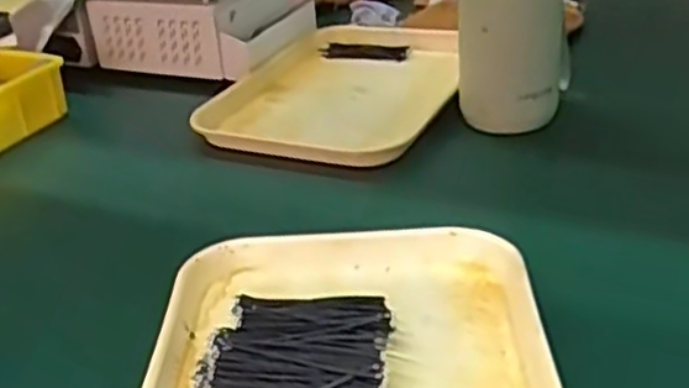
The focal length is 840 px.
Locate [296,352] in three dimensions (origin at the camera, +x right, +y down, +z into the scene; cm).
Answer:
(-2.8, 9.2, 48.4)

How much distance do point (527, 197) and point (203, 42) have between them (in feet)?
1.24

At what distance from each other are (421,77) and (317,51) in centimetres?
14.0

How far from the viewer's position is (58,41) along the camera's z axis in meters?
0.98

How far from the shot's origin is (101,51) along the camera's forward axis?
987 millimetres

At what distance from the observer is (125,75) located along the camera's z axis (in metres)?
1.01

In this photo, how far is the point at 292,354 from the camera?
483mm

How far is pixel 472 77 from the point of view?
2.493 ft

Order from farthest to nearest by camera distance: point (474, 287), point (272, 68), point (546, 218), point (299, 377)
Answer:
point (272, 68), point (546, 218), point (474, 287), point (299, 377)

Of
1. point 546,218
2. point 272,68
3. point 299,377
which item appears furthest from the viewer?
point 272,68

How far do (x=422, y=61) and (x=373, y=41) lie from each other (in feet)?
0.28

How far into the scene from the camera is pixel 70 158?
823 millimetres

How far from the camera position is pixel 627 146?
79.2 cm

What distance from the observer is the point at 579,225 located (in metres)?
0.79

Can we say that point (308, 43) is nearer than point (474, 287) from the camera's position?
No

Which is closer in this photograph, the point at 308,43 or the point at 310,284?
the point at 310,284

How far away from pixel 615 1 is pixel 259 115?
0.48 meters

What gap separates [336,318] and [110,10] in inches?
22.56

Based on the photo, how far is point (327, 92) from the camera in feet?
2.88

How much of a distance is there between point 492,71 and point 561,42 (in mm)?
68

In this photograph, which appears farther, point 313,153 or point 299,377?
point 313,153

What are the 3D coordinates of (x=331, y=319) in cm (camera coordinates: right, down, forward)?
(-0.8, 7.7, 51.9)

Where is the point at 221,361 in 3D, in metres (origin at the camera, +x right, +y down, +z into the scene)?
(-0.071, 0.097, 0.478)
